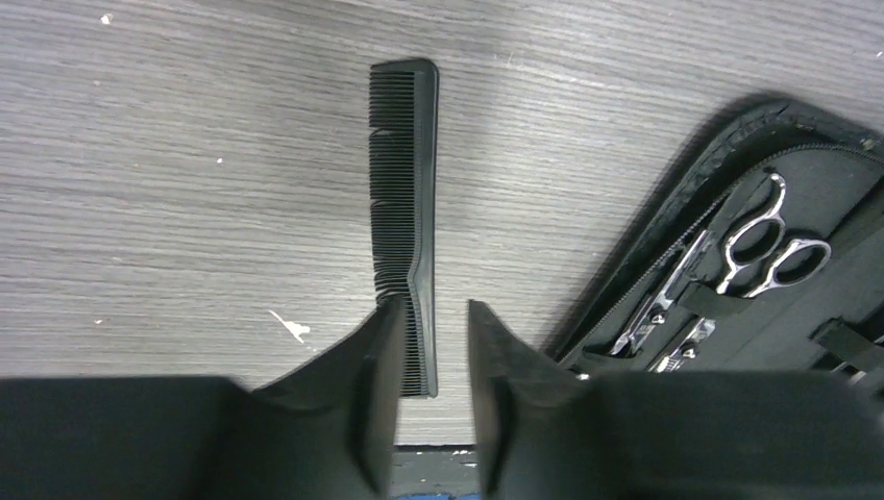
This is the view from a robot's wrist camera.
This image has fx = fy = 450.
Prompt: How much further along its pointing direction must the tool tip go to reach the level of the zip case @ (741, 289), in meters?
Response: 0.038

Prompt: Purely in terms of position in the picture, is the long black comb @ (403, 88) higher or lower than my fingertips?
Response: higher

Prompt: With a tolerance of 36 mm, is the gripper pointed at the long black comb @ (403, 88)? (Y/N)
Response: N

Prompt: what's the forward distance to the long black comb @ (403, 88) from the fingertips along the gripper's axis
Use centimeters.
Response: 4.7

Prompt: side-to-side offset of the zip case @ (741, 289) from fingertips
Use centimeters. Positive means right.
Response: 14.4

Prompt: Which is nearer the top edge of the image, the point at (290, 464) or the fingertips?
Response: the fingertips

